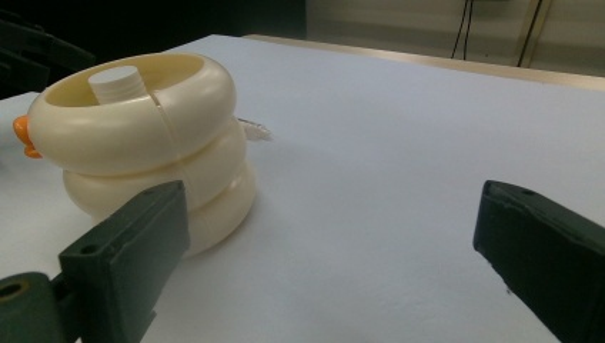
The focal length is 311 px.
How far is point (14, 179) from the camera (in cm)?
28.1
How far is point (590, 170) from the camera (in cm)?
21.5
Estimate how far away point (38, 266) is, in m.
0.19
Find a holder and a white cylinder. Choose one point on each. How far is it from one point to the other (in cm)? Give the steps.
Holder: at (143, 134), depth ≈ 13.2 cm
White cylinder: at (117, 82), depth ≈ 16.8 cm
Difference in the image plane ≈ 4.7 cm
Depth difference = 16.8 - 13.2 = 3.6 cm
Distance = √(difference in the image plane² + depth difference²) = √(4.7² + 3.6²) = 5.9 cm
